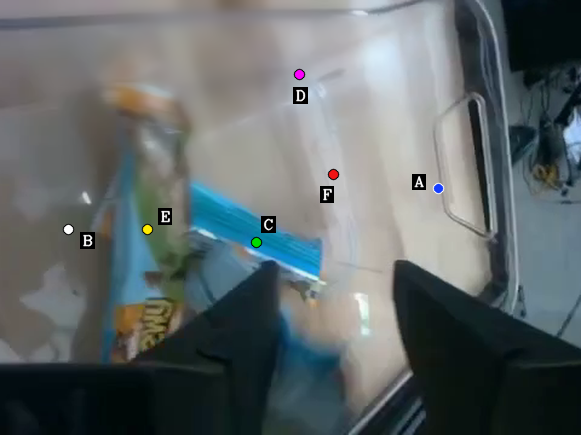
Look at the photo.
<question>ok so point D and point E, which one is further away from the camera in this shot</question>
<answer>point D</answer>
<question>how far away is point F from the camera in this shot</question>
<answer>26.8 cm</answer>
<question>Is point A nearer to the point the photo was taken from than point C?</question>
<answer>no</answer>
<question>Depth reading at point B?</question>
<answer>17.1 cm</answer>
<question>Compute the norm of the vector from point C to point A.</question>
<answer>21.8 cm</answer>
